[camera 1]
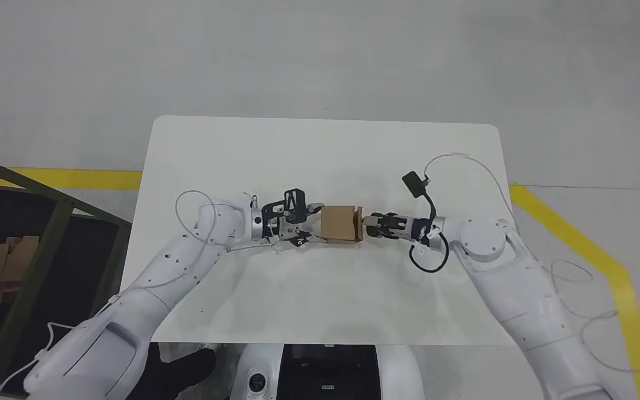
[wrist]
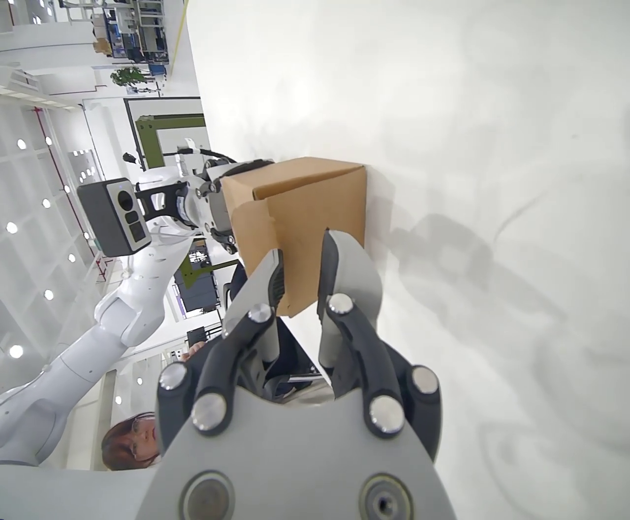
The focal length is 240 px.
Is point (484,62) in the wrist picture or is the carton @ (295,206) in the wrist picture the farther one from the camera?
The carton @ (295,206) in the wrist picture.
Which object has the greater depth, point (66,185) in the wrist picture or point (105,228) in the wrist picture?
Point (66,185) in the wrist picture.
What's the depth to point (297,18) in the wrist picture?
17.2 cm.
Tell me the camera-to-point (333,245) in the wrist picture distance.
10.6 cm.
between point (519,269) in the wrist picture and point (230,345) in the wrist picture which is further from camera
Point (519,269) in the wrist picture.
